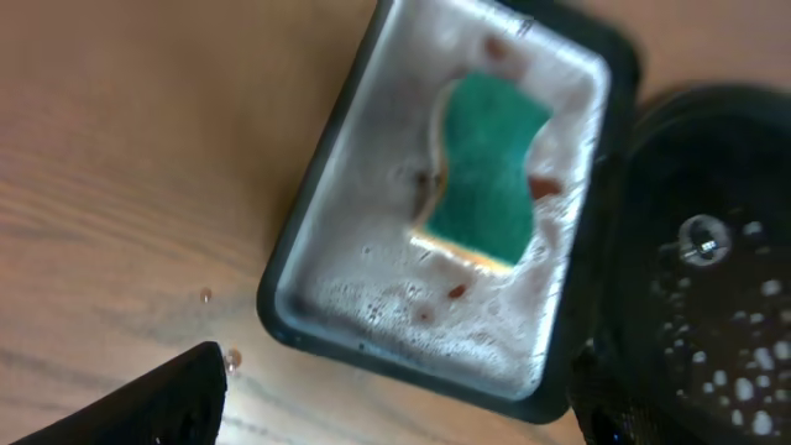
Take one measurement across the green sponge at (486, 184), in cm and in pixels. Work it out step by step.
True size ~ 11.3 cm
Endpoints: (475, 251), (504, 79)
Size in the image = sqrt((504 - 475)**2 + (251 - 79)**2) = 174 px
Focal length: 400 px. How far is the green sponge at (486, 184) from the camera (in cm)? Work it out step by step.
Distance from the camera = focal length * true size / size in the image = 400 * 11.3 / 174 = 26.0 cm
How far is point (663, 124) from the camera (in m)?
0.319
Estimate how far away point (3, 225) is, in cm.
20.9
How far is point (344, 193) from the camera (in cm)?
24.5
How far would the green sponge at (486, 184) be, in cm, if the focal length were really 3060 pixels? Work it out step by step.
Distance from the camera = focal length * true size / size in the image = 3060 * 11.3 / 174 = 198.7 cm
